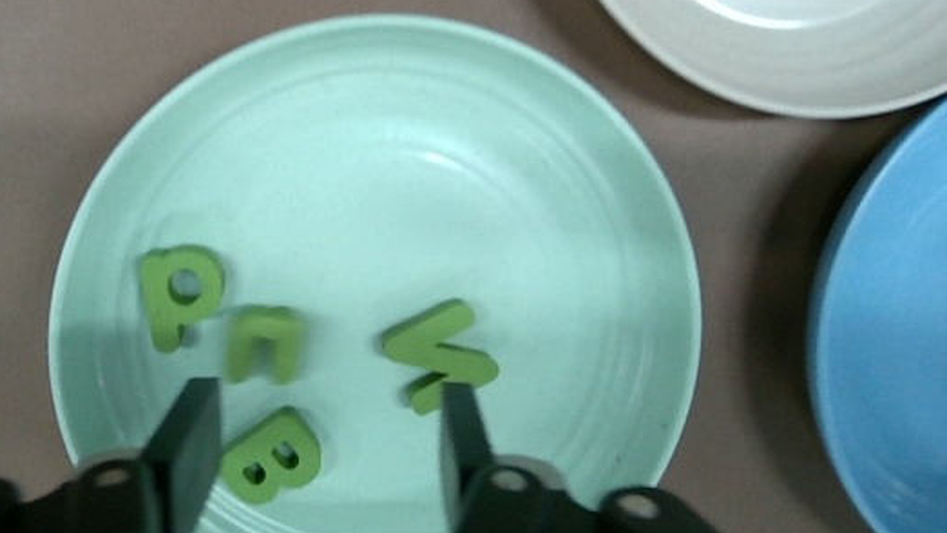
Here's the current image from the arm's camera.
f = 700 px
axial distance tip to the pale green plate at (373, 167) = 6 cm.
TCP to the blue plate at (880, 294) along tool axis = 7 cm.
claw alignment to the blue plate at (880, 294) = Right by 18 cm and up by 2 cm.
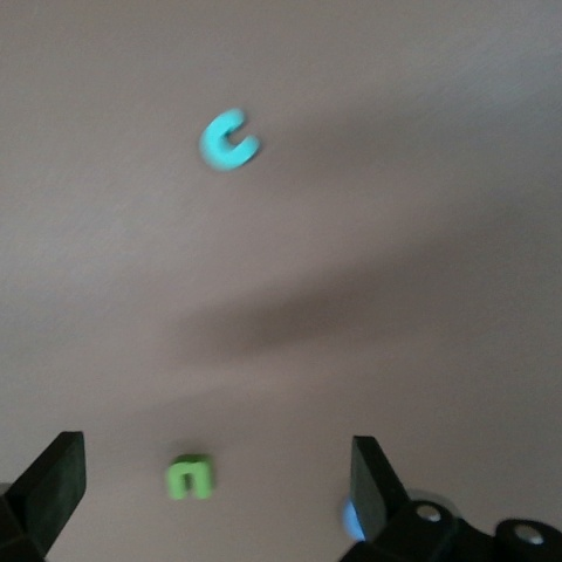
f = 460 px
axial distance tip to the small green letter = 10 cm.
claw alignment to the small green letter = Left by 2 cm and down by 6 cm.
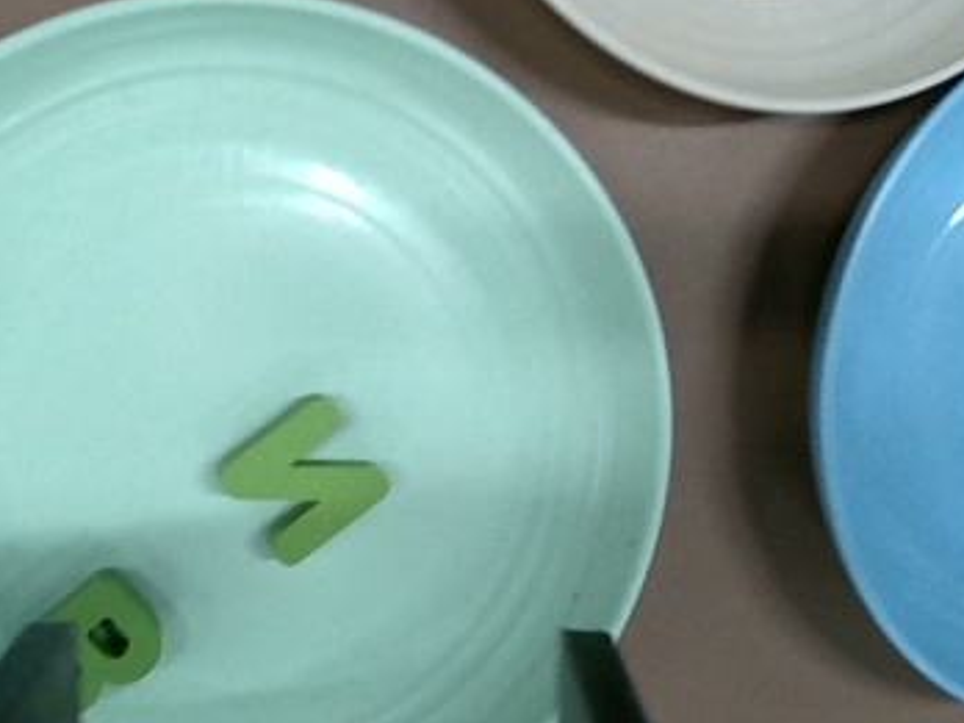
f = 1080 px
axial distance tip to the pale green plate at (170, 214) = 8 cm.
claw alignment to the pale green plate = Left by 4 cm and up by 7 cm.
